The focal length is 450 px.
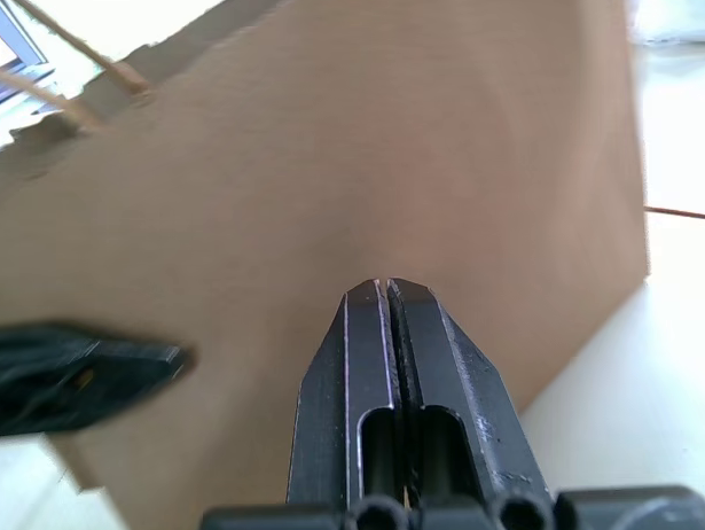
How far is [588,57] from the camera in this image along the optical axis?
11.7cm

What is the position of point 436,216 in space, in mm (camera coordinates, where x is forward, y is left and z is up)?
(108, -20, 12)

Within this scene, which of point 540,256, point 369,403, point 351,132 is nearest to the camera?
point 369,403

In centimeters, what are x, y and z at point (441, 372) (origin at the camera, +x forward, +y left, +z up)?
(6.7, -1.3, -1.6)

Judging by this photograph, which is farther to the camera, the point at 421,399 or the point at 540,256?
the point at 540,256

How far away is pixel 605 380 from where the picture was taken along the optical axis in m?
0.16

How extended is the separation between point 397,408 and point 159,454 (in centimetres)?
7.3

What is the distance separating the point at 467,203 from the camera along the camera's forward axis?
0.366 ft

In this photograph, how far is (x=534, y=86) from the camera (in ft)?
0.36

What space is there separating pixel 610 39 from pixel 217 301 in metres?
0.12

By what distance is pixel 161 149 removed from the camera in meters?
0.08

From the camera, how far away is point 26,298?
3.43 inches

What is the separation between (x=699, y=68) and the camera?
28.5 cm

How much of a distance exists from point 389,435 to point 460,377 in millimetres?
13

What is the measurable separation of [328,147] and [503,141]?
46 millimetres

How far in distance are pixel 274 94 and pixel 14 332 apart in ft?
0.24

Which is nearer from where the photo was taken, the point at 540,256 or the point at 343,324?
the point at 343,324

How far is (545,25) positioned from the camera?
0.11m

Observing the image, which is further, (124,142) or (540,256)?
(540,256)

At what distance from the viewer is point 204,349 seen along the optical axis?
0.330 ft

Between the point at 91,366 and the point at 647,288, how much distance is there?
0.20m

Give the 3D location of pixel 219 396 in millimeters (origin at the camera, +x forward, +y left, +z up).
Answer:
(105, 31, -31)

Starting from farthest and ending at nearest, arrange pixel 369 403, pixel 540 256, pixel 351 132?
pixel 540 256, pixel 351 132, pixel 369 403
